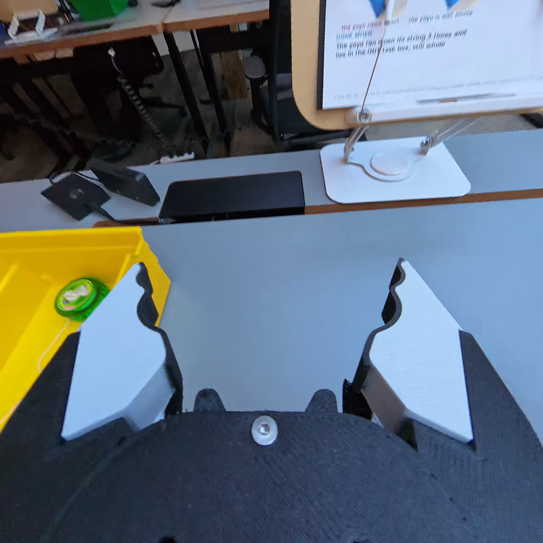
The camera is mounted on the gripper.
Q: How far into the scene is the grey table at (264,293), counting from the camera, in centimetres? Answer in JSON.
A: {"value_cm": 30.2}
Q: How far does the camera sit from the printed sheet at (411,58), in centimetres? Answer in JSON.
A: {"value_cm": 22.9}
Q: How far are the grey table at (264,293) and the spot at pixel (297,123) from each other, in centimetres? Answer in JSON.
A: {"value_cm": 107.1}
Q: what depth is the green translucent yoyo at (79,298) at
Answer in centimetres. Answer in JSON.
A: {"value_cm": 28.9}
